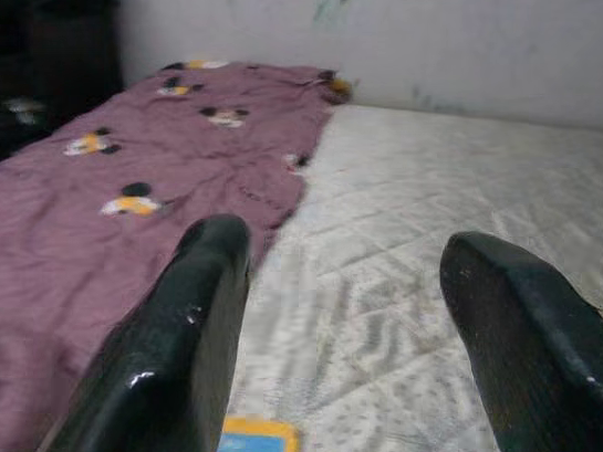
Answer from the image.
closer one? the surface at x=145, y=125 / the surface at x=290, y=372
surface at x=290, y=372
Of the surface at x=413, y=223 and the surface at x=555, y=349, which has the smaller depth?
surface at x=555, y=349
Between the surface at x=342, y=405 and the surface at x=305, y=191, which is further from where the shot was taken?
surface at x=305, y=191
